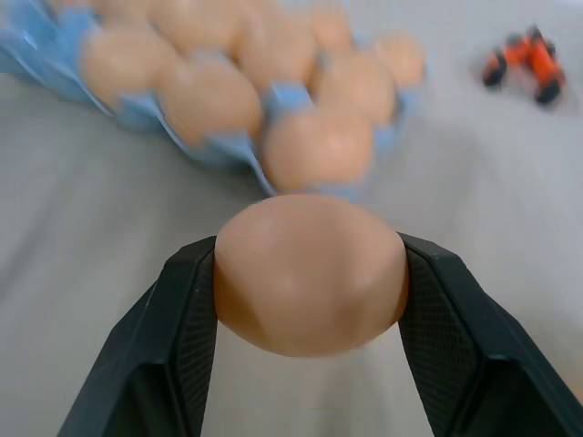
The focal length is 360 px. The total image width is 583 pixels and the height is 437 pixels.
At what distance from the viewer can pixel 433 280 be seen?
0.234 ft

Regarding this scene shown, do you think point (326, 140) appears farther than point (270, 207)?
Yes

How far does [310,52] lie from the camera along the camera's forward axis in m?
0.20

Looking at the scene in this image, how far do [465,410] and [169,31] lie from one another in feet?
0.71

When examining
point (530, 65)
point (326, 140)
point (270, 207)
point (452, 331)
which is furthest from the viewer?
point (530, 65)

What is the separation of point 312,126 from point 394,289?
3.48 inches

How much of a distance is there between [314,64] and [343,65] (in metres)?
0.02

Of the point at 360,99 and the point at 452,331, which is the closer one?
the point at 452,331

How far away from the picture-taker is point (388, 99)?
0.619 ft

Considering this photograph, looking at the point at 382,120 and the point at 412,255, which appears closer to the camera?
the point at 412,255

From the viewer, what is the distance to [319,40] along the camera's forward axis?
0.21 metres

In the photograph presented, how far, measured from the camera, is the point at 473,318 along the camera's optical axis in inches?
2.43

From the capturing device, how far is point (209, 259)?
8.1cm

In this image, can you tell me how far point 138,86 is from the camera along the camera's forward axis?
17.5cm

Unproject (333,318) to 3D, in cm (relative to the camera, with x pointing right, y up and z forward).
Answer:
(1.0, -2.1, 7.5)

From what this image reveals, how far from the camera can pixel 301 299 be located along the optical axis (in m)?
0.07

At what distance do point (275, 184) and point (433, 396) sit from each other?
0.10 metres

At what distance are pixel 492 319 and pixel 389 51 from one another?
194mm

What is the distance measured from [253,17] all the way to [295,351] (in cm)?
19.5

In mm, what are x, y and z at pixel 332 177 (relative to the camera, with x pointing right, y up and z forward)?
(19, 17, 150)

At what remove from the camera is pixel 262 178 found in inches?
6.33

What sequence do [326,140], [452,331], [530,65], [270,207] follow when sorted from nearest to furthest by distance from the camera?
[452,331] → [270,207] → [326,140] → [530,65]

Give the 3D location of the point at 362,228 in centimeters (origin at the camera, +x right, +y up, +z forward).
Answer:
(1.8, -0.3, 8.4)
